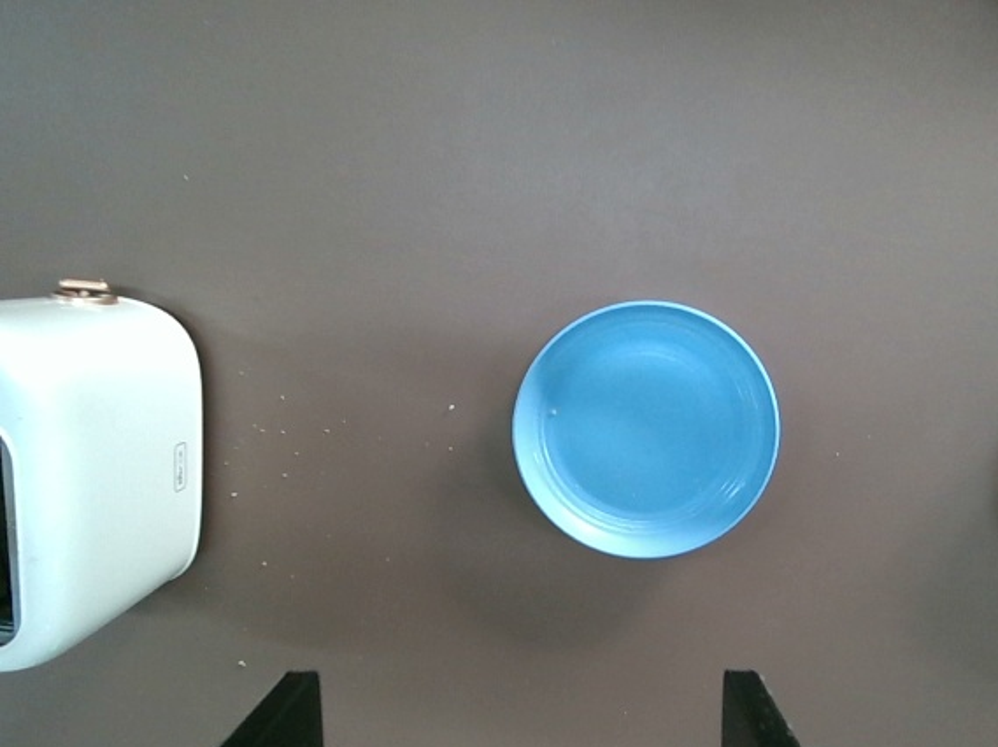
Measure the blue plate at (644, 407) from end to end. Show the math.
True size ≈ 19.6 cm
Opposite edges: (553, 522), (738, 337)
Size in pixels = √((738 − 553)² + (522 − 337)²) = 262 px
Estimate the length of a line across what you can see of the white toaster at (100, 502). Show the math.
True size ≈ 23.9 cm
Opposite edges: (100, 283), (100, 625)
Size in pixels = 625 − 283 = 342 px
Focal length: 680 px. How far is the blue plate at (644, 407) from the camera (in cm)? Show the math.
Distance from the camera = focal length × true size / size in pixels = 680 × 19.6 / 262 = 50.9 cm
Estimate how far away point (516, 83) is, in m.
0.48
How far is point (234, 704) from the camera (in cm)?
60.9
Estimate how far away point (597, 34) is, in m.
0.47
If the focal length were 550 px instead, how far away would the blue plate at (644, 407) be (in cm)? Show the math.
Distance from the camera = focal length × true size / size in pixels = 550 × 19.6 / 262 = 41.1 cm
